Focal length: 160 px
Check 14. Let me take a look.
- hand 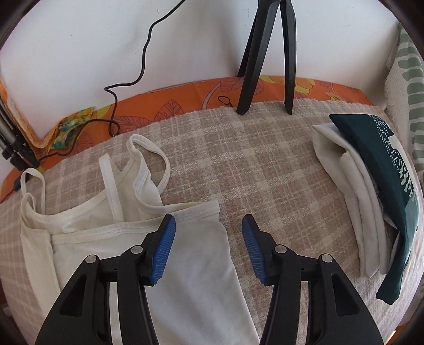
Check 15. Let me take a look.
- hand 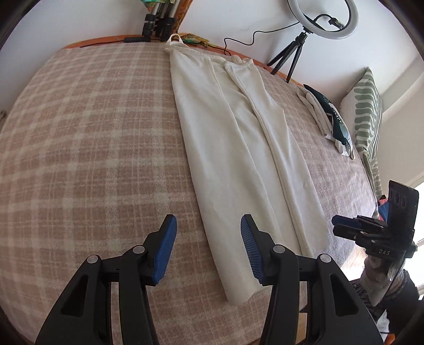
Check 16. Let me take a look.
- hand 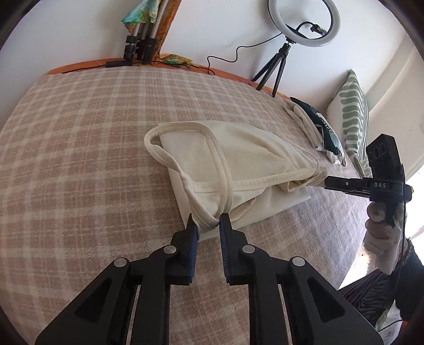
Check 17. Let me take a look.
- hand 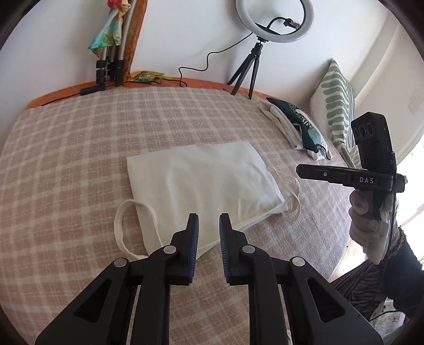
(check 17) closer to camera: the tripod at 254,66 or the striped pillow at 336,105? the tripod
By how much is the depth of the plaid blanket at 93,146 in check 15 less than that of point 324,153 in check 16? 0.268 m
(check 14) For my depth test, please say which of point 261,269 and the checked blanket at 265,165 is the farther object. the checked blanket at 265,165
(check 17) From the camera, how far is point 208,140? 0.302 m
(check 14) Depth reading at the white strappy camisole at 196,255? 0.115 m
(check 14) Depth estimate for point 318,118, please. 0.194 m
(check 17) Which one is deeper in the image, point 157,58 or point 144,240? point 157,58
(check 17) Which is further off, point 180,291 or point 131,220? point 131,220
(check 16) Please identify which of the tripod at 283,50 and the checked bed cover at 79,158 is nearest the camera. the checked bed cover
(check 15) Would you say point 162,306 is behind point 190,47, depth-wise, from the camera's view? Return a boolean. false
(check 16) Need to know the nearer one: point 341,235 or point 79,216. point 79,216
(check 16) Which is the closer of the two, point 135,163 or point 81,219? point 81,219
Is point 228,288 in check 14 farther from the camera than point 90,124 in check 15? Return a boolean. false
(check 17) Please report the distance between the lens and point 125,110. 0.278 m
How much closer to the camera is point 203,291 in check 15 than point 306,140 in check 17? 0.247 m
